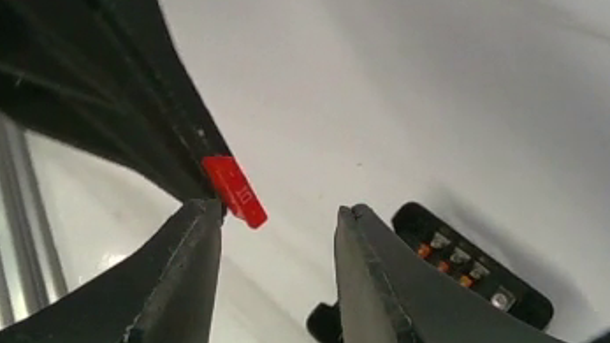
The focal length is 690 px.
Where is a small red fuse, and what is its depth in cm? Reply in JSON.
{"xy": [234, 190], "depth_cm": 17.4}
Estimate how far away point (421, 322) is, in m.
0.08
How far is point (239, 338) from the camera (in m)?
0.38
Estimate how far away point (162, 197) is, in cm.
43.8
